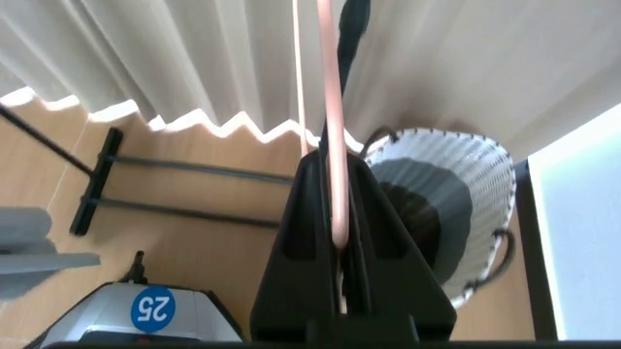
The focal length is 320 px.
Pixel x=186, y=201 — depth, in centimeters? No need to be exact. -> Estimated at 101 centimeters.
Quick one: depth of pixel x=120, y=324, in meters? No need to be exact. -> Maybe 0.66 meters.
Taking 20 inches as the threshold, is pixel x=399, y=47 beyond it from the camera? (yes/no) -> Yes
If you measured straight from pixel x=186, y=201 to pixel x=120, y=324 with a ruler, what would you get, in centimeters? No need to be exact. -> They're about 42 centimeters apart.
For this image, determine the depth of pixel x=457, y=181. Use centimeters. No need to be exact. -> Close to 82 centimeters.
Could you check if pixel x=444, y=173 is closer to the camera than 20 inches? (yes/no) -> No
